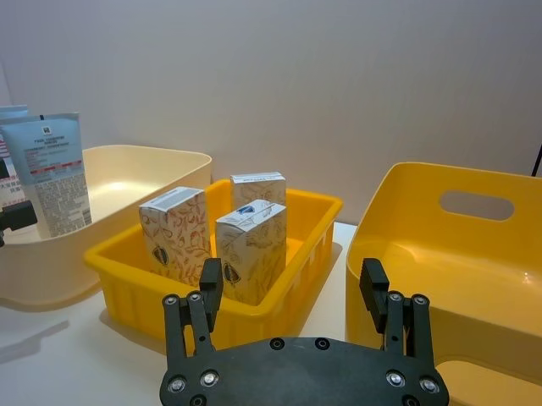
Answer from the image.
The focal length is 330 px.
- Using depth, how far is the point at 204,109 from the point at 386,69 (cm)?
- 29 centimetres
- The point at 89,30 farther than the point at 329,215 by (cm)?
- 21 centimetres
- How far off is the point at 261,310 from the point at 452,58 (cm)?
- 37 centimetres
